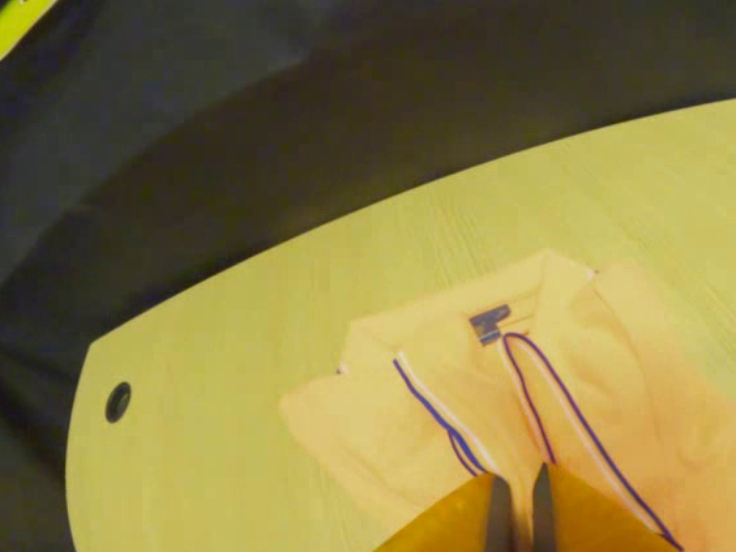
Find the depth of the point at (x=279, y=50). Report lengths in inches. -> approximately 13.0 in
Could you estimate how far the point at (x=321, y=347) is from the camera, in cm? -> approximately 30.9 cm
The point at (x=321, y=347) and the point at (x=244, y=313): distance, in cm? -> approximately 11.5 cm
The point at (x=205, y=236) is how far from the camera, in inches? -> approximately 17.3 in
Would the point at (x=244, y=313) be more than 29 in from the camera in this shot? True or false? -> false
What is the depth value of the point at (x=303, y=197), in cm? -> approximately 42.3 cm
